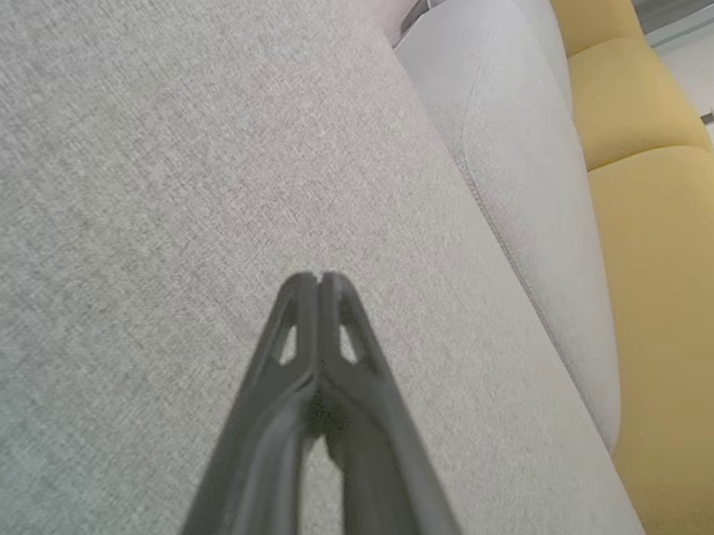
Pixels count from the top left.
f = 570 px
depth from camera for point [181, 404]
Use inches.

About 6.0 inches

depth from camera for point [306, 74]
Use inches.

About 10.0 inches

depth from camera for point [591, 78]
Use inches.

About 89.5 inches

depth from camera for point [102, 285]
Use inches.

About 5.6 inches

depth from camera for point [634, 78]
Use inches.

About 80.9 inches

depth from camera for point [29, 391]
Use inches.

About 4.8 inches

